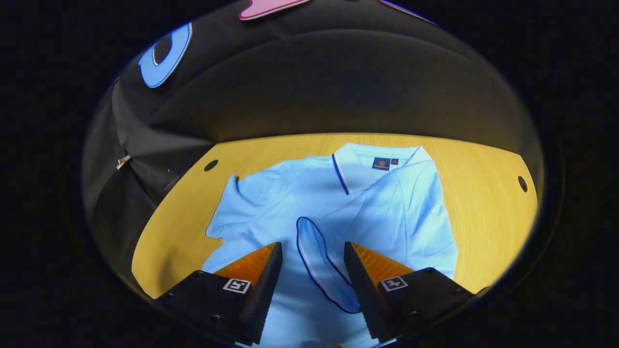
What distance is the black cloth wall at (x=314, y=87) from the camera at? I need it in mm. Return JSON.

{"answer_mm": 218}

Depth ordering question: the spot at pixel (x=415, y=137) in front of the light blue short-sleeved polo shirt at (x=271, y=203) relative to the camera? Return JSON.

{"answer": false}

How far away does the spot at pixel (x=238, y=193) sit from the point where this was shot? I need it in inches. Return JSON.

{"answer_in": 9.6}

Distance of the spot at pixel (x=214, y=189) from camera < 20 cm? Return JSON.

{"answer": false}

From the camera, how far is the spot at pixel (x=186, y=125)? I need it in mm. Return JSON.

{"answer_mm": 341}

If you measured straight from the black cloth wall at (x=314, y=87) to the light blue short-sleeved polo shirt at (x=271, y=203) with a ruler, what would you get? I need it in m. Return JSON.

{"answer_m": 0.222}

